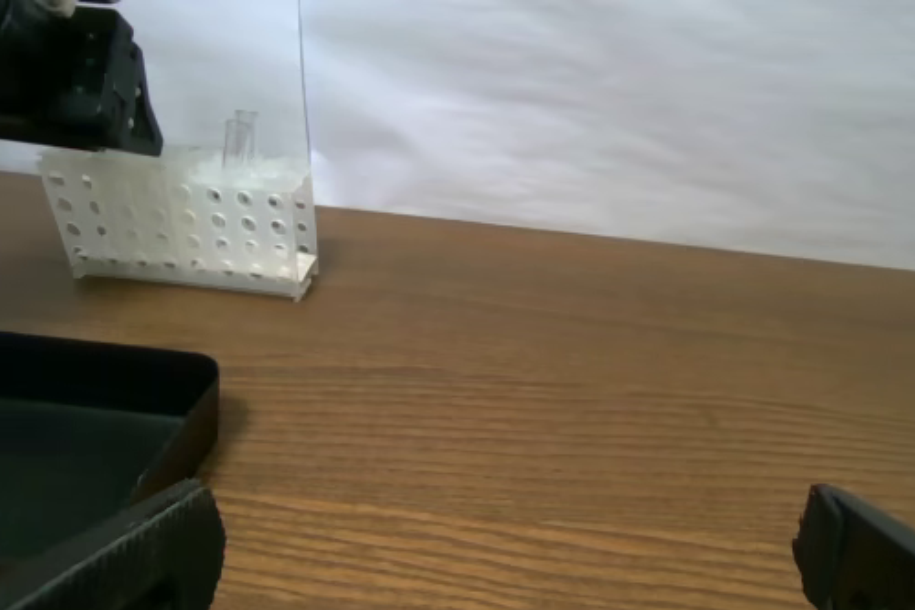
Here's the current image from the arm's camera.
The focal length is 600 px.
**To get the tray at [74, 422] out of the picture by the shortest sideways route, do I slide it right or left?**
left

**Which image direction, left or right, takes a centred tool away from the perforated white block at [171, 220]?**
right

